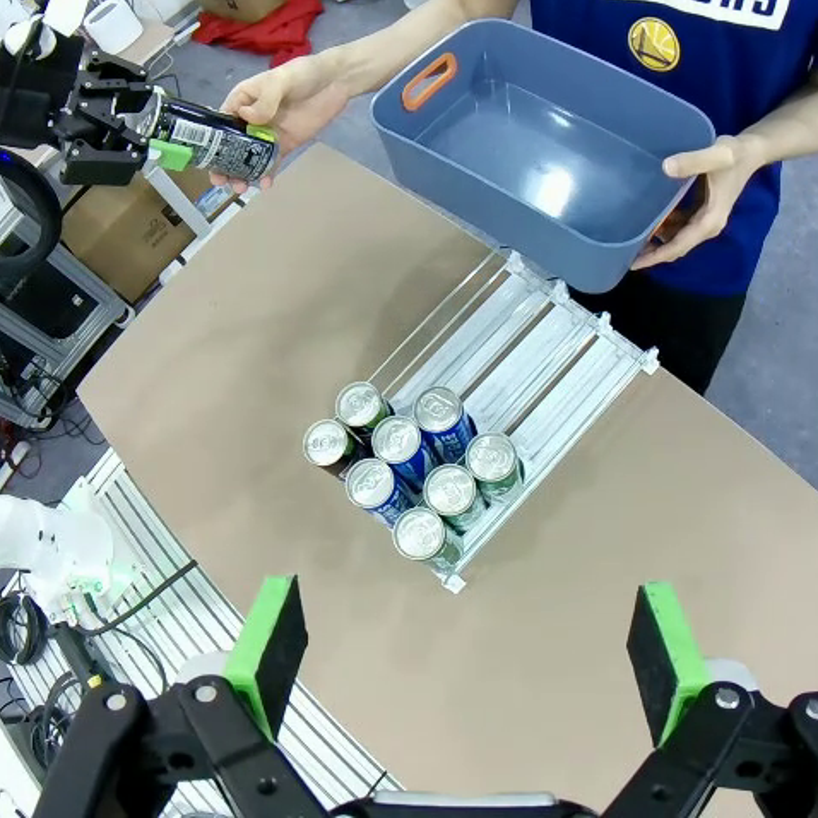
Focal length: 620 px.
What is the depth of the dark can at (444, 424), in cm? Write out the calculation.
Real size ≈ 4.5 cm
Opposite edges: (428, 436), (465, 411)
Size in pixels = √((465 - 428)² + (436 - 411)²) = 45 px
Distance from the camera = focal length × real size / size in pixels = 620 × 4.5 / 45 = 62.0 cm
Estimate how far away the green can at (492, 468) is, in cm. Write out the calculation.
Real size ≈ 4.5 cm
Opposite edges: (477, 476), (518, 456)
Size in pixels = √((518 - 477)² + (476 - 456)²) = 46 px
Distance from the camera = focal length × real size / size in pixels = 620 × 4.5 / 46 = 60.7 cm
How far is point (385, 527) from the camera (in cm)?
74.7
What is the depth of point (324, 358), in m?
0.833
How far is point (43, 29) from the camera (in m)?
0.269
